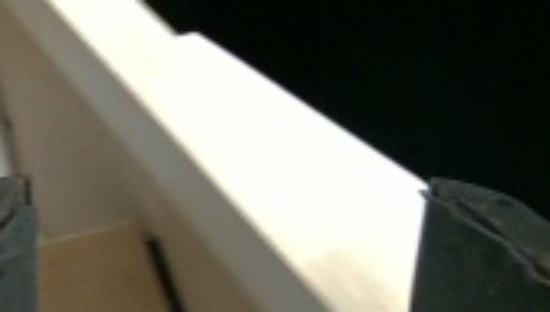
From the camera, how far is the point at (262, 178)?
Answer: The point at (262, 178) sits about 138 millimeters away.
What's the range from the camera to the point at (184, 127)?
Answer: Roughly 144 millimeters from the viewpoint.
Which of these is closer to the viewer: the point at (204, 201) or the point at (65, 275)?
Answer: The point at (204, 201), by the look of it.
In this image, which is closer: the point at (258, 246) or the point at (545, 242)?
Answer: The point at (545, 242) is in front.
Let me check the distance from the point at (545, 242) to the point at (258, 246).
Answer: My estimate is 56 millimeters.
